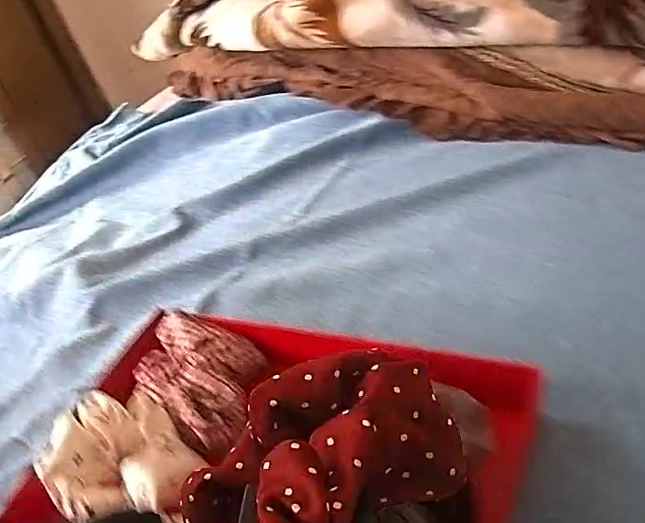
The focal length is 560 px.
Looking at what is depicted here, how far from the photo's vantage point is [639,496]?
20.2 cm

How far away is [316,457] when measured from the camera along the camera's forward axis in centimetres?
10.9

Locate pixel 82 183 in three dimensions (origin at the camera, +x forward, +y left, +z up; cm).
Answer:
(63.6, 28.8, 10.3)

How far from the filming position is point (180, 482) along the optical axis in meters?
0.236

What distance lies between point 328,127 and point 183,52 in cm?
36.5

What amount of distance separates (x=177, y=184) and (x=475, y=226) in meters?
0.323

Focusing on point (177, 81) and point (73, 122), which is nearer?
point (177, 81)

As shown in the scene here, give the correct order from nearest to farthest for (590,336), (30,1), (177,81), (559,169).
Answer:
1. (590,336)
2. (559,169)
3. (177,81)
4. (30,1)

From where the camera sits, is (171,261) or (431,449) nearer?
(431,449)

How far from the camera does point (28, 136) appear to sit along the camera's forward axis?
1056mm

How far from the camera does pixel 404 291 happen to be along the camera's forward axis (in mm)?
350

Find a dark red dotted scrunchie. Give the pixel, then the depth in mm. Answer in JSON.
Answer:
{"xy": [356, 438], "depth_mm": 112}

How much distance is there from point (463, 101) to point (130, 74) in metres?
0.972

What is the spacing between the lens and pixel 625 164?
1.324ft

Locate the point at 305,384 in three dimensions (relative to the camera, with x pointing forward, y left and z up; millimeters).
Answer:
(138, 4, -31)

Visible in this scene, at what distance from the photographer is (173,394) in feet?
0.924

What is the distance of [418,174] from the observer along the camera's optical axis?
0.460m

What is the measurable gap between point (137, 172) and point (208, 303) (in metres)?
0.302
